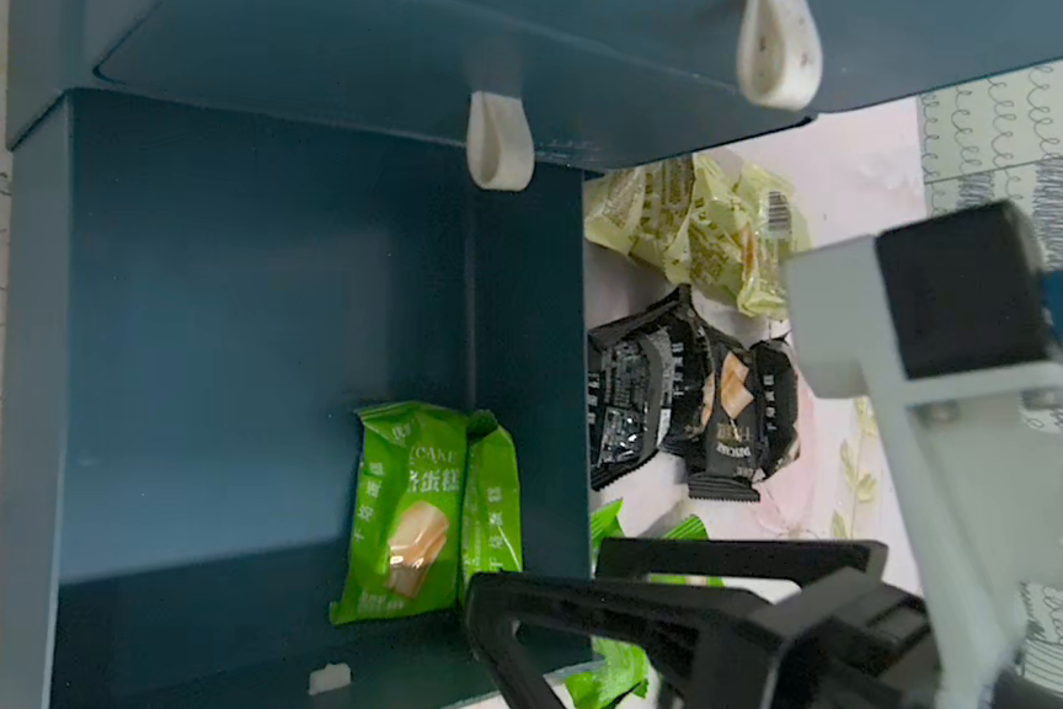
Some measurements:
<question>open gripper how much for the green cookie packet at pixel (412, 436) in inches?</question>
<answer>1.5 inches</answer>
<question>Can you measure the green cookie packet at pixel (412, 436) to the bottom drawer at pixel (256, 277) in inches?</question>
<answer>3.0 inches</answer>
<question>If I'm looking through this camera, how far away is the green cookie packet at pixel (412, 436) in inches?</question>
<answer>11.8 inches</answer>
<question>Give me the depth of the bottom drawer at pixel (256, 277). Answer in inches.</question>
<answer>11.3 inches</answer>
